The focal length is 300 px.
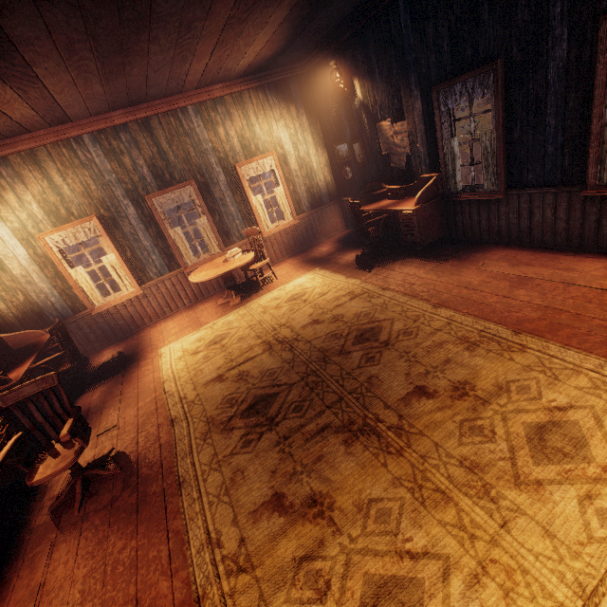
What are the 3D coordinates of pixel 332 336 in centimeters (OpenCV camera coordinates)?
(38, 43, 403)

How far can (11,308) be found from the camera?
5.68 meters

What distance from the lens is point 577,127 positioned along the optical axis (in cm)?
351

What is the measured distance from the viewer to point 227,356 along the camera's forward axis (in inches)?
176

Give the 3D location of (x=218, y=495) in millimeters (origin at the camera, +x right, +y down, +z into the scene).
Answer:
(-706, 1598, 2525)

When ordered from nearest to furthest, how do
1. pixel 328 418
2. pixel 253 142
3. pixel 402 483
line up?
pixel 402 483 < pixel 328 418 < pixel 253 142

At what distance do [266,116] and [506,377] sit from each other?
694 centimetres

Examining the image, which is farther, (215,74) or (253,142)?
(253,142)

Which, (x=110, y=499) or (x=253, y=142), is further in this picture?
(x=253, y=142)

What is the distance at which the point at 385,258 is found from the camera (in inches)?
231

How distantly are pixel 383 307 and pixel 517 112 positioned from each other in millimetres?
3037

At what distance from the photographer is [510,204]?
4.49m

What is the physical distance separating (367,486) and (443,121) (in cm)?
519

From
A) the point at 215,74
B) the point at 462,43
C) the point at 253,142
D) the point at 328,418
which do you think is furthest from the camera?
the point at 253,142

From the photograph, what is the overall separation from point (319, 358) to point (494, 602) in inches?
96.3

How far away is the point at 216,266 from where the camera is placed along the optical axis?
6.14 m

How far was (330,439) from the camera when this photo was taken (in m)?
2.65

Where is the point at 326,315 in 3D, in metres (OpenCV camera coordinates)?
(0.35, 0.18, 4.56)

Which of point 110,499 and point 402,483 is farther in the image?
point 110,499

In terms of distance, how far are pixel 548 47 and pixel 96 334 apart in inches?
334

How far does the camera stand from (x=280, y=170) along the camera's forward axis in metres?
7.22

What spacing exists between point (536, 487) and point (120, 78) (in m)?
6.43

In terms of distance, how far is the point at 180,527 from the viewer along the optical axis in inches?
96.1
